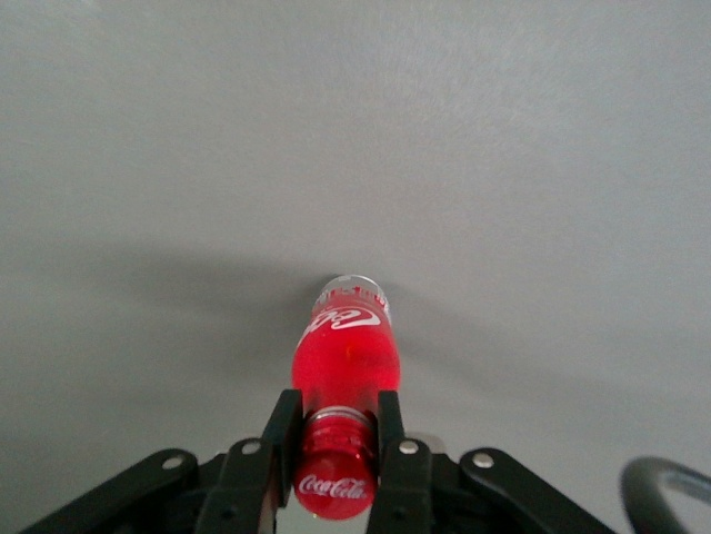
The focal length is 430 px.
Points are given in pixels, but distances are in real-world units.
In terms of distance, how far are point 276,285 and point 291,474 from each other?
0.217 meters

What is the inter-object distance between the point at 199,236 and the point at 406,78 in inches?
7.47

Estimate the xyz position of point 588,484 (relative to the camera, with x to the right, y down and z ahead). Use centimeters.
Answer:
(20.3, 19.4, 37.9)

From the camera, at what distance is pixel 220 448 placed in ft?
1.190

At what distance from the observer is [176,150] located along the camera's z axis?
30.8 centimetres

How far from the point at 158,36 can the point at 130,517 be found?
305 mm

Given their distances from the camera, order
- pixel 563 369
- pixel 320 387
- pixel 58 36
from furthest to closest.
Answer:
pixel 563 369 → pixel 58 36 → pixel 320 387

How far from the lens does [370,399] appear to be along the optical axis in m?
0.153

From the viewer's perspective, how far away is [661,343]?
1.146 feet

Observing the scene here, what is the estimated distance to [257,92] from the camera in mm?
300

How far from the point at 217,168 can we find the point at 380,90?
0.130 meters

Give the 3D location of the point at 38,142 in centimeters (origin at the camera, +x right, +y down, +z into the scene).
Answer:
(-23.1, -9.0, 30.4)

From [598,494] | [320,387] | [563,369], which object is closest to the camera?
[320,387]

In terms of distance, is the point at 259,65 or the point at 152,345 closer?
the point at 259,65

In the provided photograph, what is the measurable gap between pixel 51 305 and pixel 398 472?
1.127ft

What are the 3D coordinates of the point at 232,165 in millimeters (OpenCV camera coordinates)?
(-93, -74, 311)

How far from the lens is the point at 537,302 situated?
1.112 feet

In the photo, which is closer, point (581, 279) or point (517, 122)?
point (517, 122)

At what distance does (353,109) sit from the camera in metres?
0.304

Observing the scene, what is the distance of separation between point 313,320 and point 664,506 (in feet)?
1.296

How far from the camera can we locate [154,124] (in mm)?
303

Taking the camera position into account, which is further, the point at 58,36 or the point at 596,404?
the point at 596,404

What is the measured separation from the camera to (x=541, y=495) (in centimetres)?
8.8
